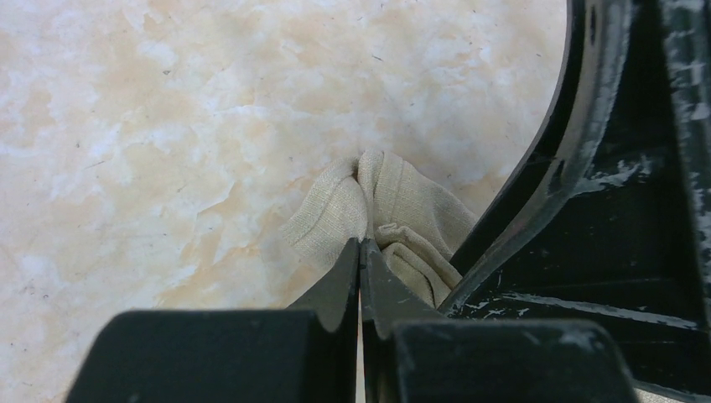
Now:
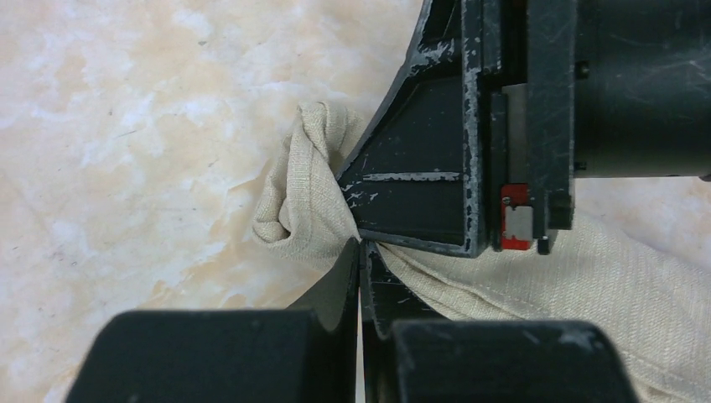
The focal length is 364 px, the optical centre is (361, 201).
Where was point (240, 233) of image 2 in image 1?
[210, 255]
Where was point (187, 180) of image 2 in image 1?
[156, 207]
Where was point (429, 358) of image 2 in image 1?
on the gripper
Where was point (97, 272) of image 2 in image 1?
[69, 303]
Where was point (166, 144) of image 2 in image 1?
[134, 173]
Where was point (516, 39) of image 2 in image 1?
moved
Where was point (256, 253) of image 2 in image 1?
[228, 274]
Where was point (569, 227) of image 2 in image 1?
moved
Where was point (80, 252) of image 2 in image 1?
[51, 284]
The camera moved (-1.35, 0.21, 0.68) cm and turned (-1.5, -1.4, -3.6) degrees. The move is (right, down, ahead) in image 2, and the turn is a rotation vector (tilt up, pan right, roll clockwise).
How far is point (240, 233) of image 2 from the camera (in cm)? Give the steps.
In image 1: (210, 255)
Lens distortion: small
Corrected for the turn = (210, 255) rotated by (1.5, 1.4, 3.6) degrees = (218, 236)
Disparity in x = 218 - 240 = -22 px
Pixels from centre = 218 - 361 = -143 px
Depth = (focal length * move right - pixels from centre * move ahead) / disparity = (364 * (-1.35) - (-143) * 0.68) / (-22) = (-491.4 - (-97.24)) / (-22) = -394.16 / (-22) = 17.9 cm
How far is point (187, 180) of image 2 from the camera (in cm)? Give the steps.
In image 1: (156, 207)
Lens distortion: small
Corrected for the turn = (156, 207) rotated by (1.5, 1.4, 3.6) degrees = (168, 185)
Disparity in x = 168 - 187 = -19 px
Pixels from centre = 168 - 361 = -193 px
Depth = (focal length * move right - pixels from centre * move ahead) / disparity = (364 * (-1.35) - (-193) * 0.68) / (-19) = (-491.4 - (-131.24)) / (-19) = -360.16 / (-19) = 19.0 cm
